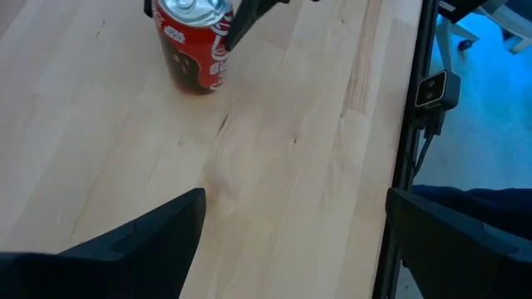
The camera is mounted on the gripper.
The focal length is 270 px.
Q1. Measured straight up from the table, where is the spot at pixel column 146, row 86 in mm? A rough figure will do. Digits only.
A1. 0

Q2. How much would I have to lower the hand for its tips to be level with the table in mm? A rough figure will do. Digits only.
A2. 198

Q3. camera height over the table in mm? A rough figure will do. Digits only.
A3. 303

